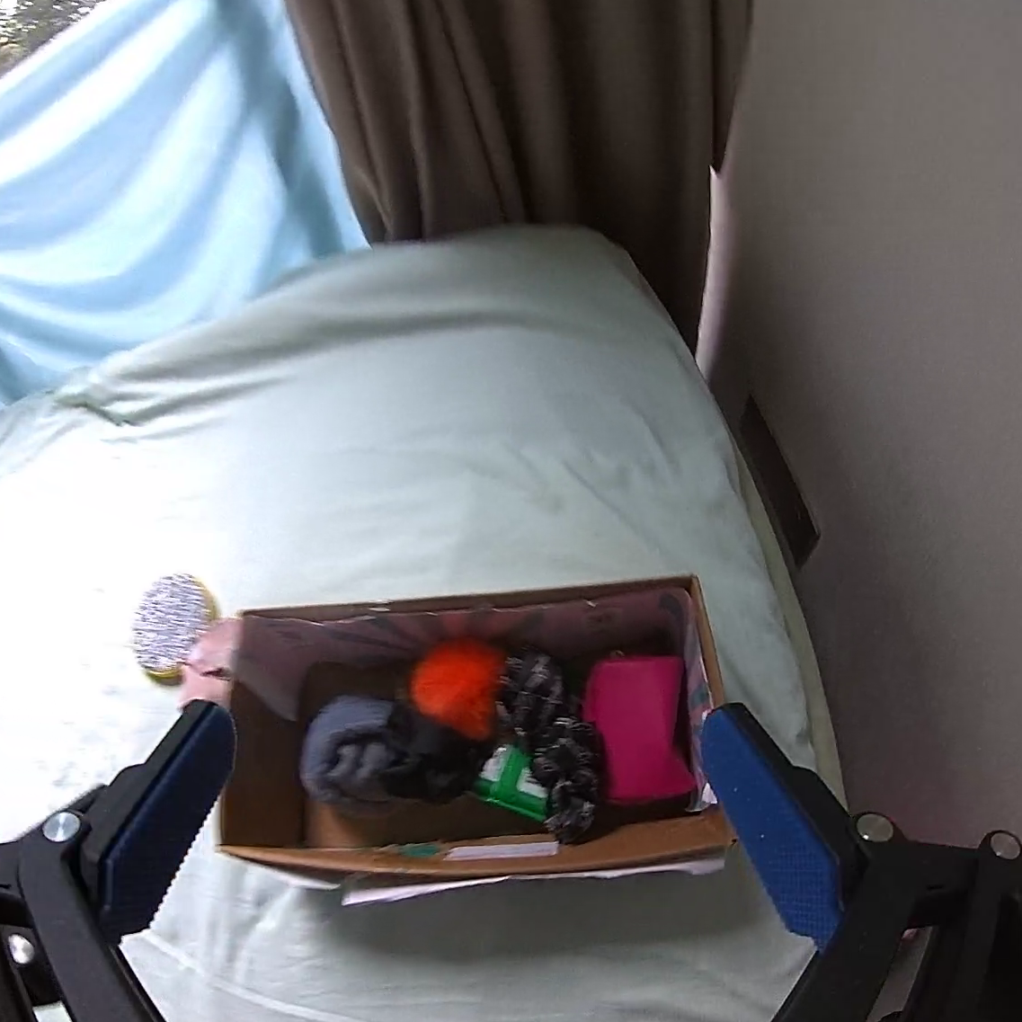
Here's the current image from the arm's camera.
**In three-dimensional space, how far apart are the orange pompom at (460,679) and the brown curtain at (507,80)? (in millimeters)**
Best guess: 715 millimeters.

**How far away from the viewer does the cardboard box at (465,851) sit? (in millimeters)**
303 millimeters.

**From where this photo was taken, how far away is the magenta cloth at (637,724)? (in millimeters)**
It's about 323 millimeters away.

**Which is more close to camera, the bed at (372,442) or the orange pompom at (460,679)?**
That's the orange pompom.

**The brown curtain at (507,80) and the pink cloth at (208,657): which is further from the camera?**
It would be the brown curtain.

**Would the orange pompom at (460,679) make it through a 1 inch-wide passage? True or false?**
False.

